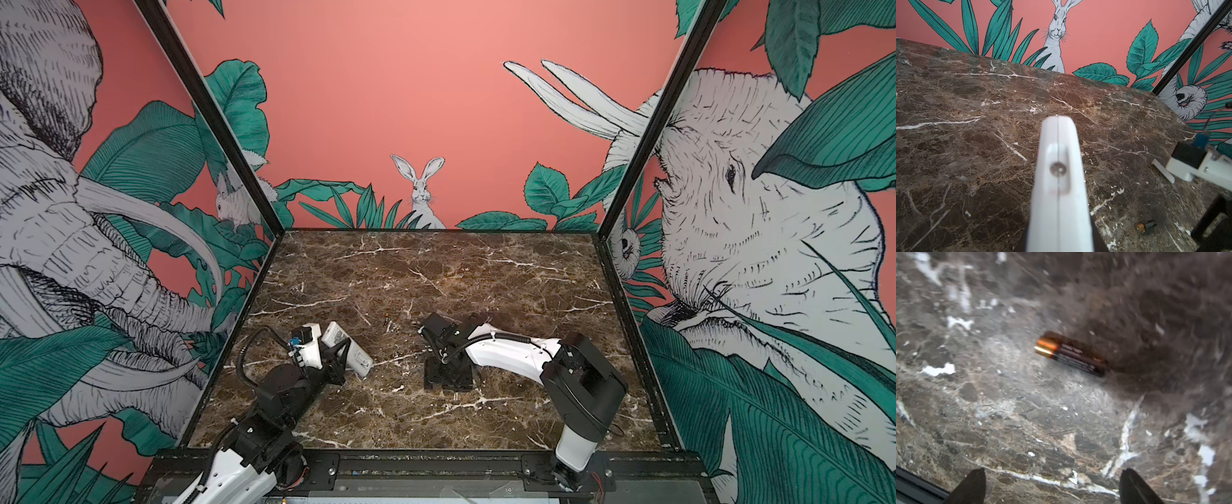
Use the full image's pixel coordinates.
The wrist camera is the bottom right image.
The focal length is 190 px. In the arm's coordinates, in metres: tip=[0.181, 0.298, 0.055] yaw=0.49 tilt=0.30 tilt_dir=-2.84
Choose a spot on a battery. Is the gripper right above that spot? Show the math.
Battery: at (1071, 354)
Where the gripper would land: (1068, 417)
Error right in the picture ≈ 0.001 m
Error up in the picture ≈ 0.047 m
Picture right, in the arm's axes = (cos(yaw), sin(yaw)) = (cos(0.49), sin(0.49)) = (0.882, 0.471)
Picture up, in the arm's axes = (-sin(yaw), cos(yaw)) = (-0.471, 0.882)
Move = error right * picture right + error up * picture up = 0.001 * (0.882, 0.471) + 0.047 * (-0.471, 0.882) = (-0.021, 0.042) m
Goal = tip + move = (0.181, 0.298) + (-0.021, 0.042) = (0.160, 0.340) m
Length of the move = sqrt((-0.021)^2 + 0.042^2) = 0.047 m
Lined up (within 0.02 m)? 0.047 >= 0.02, so no
